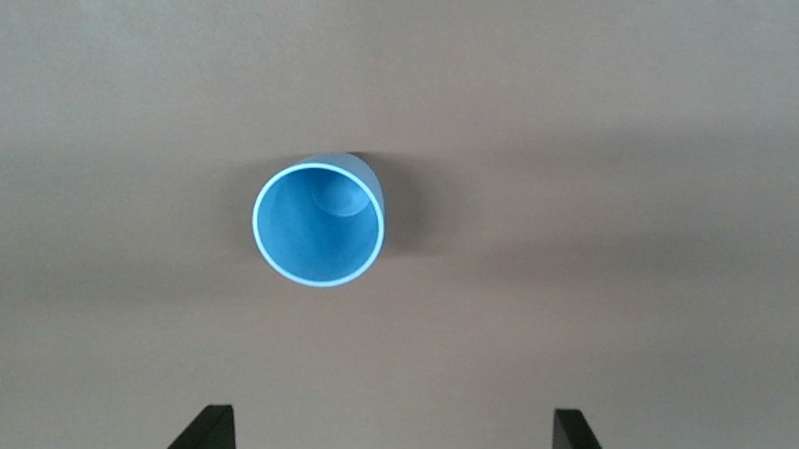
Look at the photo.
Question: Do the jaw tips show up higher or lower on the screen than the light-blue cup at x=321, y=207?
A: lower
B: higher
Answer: A

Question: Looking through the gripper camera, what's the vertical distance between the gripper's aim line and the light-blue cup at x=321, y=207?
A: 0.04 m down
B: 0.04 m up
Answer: B

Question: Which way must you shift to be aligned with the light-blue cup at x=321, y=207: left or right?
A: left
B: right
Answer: A

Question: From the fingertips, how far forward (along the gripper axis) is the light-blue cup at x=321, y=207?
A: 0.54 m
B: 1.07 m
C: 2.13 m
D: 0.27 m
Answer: D

